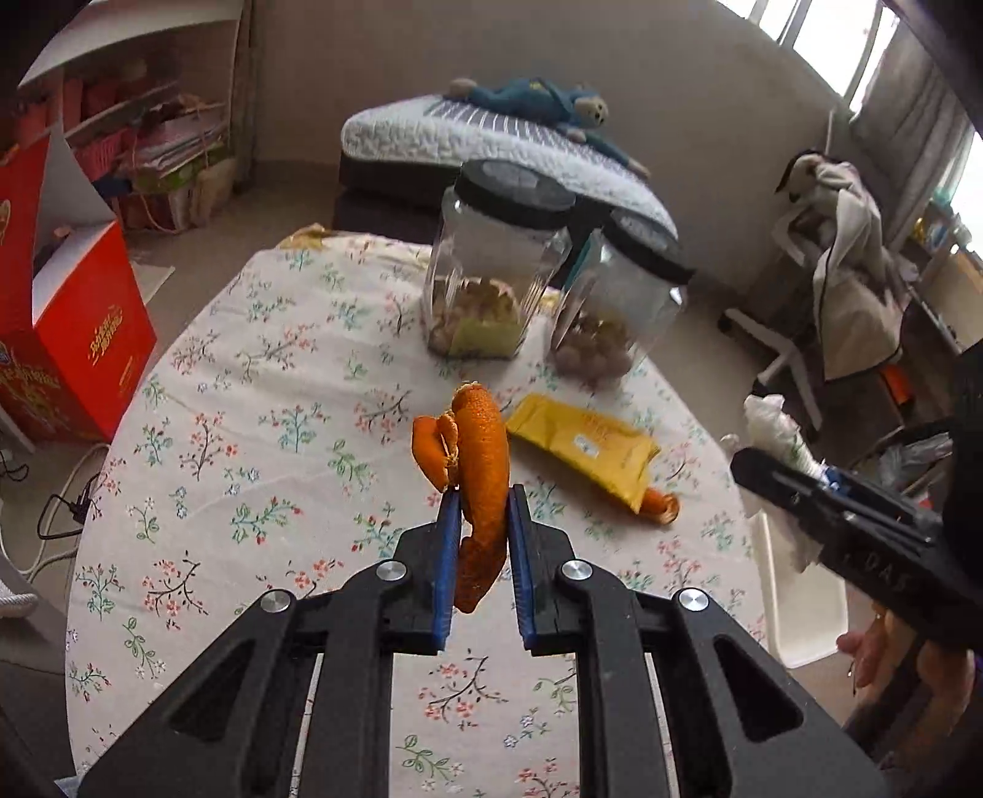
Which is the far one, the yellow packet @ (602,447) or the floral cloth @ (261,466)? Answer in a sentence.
Of the yellow packet @ (602,447) and the floral cloth @ (261,466), the one with the larger depth is the yellow packet.
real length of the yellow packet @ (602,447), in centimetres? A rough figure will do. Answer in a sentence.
From one end to the other, the yellow packet @ (602,447) is roughly 13 centimetres.
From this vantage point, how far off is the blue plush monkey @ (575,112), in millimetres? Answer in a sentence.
In this image, the depth of the blue plush monkey @ (575,112) is roughly 631 millimetres.
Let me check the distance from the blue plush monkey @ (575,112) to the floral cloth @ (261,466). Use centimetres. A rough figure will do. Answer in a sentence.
The actual distance between the blue plush monkey @ (575,112) and the floral cloth @ (261,466) is close to 88 centimetres.
